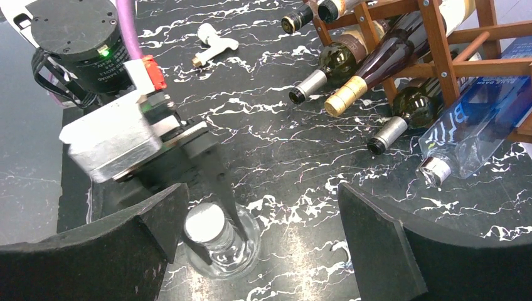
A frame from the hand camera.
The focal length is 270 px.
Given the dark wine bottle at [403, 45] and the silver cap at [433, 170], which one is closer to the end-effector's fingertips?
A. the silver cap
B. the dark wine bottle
A. the silver cap

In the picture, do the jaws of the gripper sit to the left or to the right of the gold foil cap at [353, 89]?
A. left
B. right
A. left

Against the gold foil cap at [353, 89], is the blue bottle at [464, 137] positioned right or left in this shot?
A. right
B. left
A. right

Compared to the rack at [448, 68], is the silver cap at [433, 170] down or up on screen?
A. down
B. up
A. down

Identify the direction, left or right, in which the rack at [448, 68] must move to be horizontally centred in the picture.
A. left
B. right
A. left

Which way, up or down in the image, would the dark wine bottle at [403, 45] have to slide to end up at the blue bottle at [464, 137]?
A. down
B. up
A. down

